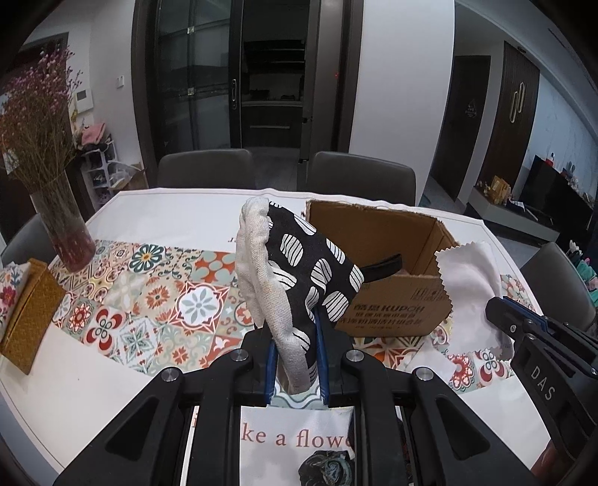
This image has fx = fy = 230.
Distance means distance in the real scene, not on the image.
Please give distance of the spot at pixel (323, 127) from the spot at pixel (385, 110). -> 47.1 cm
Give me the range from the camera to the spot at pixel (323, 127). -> 143.1 cm
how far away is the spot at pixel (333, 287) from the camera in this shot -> 12.7 cm
